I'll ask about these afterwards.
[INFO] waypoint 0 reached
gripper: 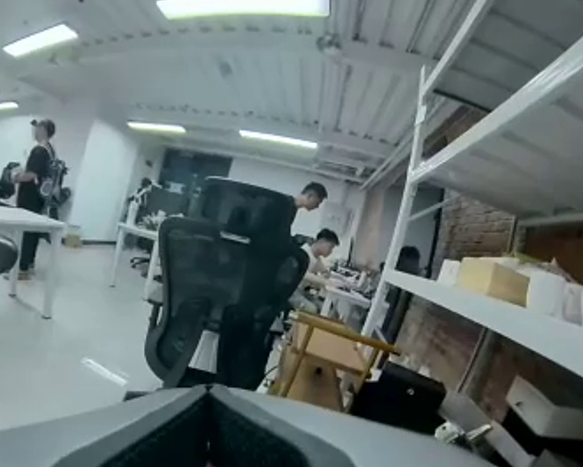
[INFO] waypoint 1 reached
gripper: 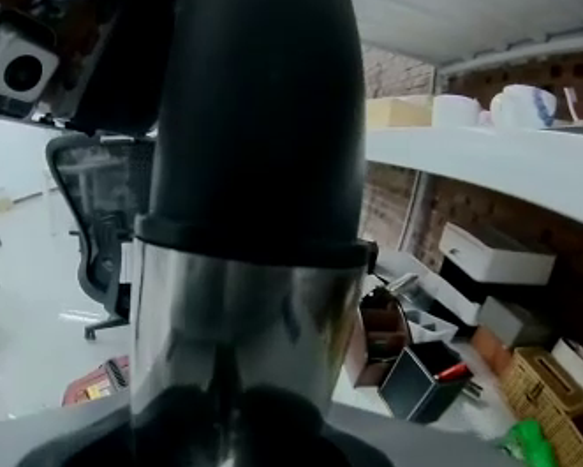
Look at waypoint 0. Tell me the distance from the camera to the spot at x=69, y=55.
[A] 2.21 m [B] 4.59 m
[A] 2.21 m
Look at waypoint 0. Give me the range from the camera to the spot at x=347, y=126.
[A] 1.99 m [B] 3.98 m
[B] 3.98 m
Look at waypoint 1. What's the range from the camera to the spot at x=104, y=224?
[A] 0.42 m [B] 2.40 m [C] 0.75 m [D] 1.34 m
[C] 0.75 m
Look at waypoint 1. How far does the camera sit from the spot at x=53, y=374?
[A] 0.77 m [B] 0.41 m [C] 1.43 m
[A] 0.77 m
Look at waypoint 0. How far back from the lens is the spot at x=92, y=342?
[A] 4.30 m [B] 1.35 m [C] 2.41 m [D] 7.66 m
[B] 1.35 m
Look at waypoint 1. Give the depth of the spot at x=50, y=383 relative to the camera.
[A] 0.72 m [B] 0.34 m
[A] 0.72 m
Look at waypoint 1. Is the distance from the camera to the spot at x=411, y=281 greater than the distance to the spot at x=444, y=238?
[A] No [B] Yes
[A] No
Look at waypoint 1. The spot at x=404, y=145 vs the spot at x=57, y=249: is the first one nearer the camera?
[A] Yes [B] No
[A] Yes
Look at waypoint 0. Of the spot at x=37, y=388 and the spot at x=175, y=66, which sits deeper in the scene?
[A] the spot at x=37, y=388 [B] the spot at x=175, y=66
[B] the spot at x=175, y=66
